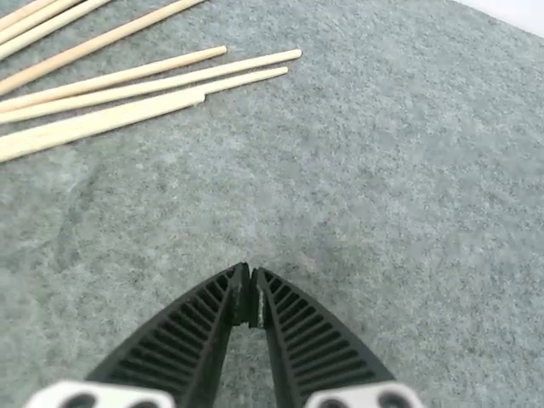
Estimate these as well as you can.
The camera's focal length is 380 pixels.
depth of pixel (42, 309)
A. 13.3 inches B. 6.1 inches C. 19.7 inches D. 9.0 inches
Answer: B. 6.1 inches
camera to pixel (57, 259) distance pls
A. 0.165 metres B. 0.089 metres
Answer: A. 0.165 metres
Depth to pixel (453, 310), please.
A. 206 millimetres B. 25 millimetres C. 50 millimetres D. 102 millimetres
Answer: A. 206 millimetres
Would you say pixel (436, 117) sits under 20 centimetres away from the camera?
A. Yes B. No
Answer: B. No
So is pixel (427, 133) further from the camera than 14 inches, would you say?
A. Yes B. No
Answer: B. No
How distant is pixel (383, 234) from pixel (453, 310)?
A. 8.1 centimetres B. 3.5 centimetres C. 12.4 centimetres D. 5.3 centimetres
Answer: D. 5.3 centimetres
